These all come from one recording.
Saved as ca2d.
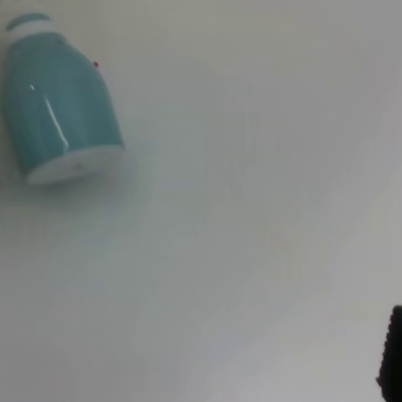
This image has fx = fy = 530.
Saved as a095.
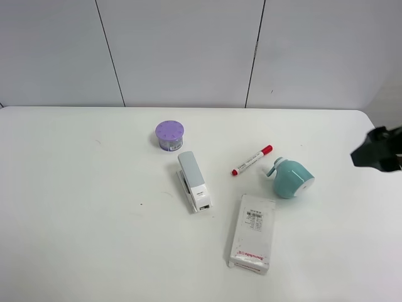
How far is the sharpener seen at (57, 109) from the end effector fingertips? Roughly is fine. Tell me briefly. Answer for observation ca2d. From the fingertips, the distance to the sharpener seen at (57, 109) comes to 19 cm.
